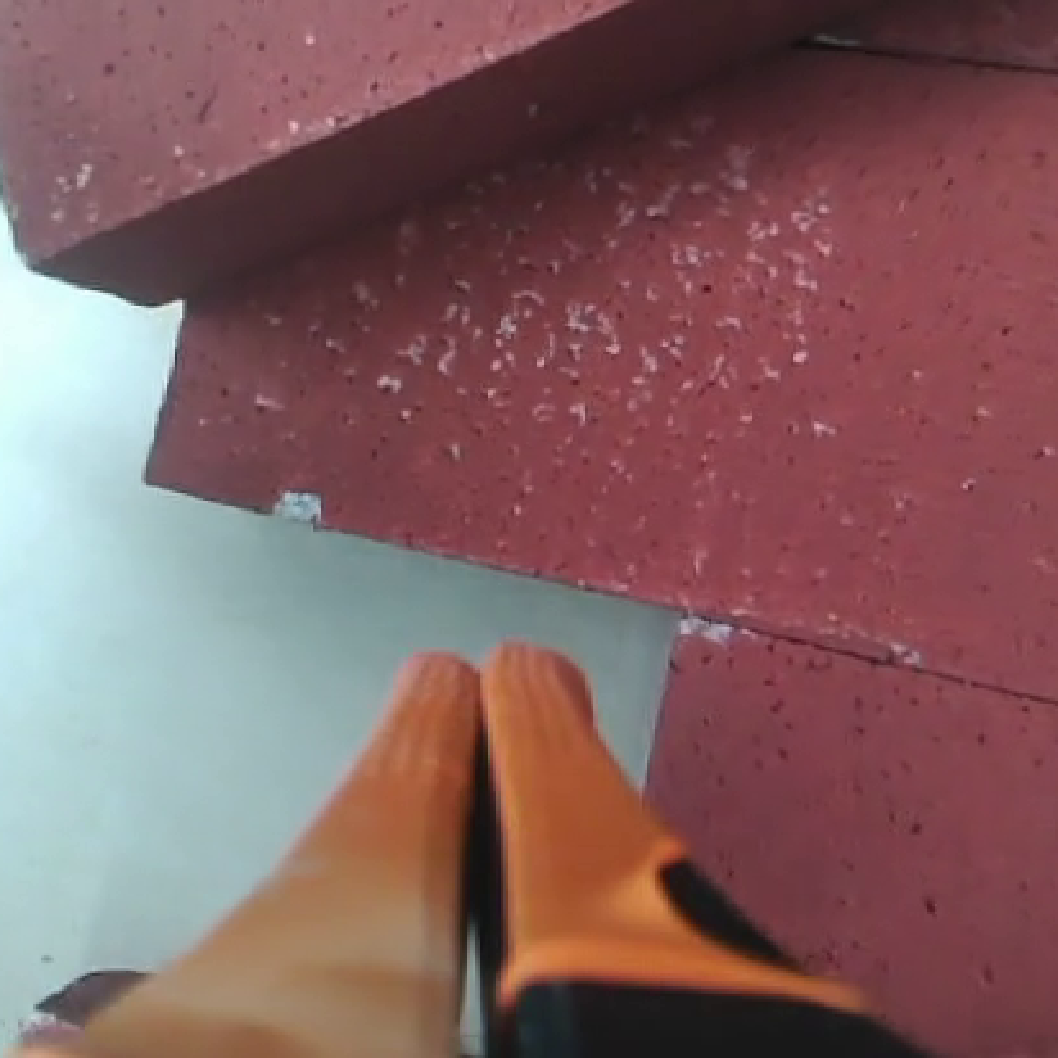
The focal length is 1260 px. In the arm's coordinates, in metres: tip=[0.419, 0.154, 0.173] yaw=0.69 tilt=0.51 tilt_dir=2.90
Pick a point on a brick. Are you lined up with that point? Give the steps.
Brick: at (858, 353)
Spot straight below the gripper: (699, 599)
Gap right in the image ≈ 0.031 m
Gap up in the image ≈ 0.050 m
Image right, in the arm's axes = (cos(yaw), sin(yaw)) = (cos(0.69), sin(0.69)) = (0.771, 0.637)
Image up, in the arm's axes = (-sin(yaw), cos(yaw)) = (-0.637, 0.771)
Move = gap right × image right + gap up × image up = 0.031 × (0.771, 0.637) + 0.050 × (-0.637, 0.771) = (-0.008, 0.058) m
Target = tip + move = (0.419, 0.154) + (-0.008, 0.058) = (0.411, 0.212) m
Length of the move = √((-0.008)² + 0.058²) = 0.059 m
Lined up (within 0.02 m)? 0.059 ≥ 0.02, so no
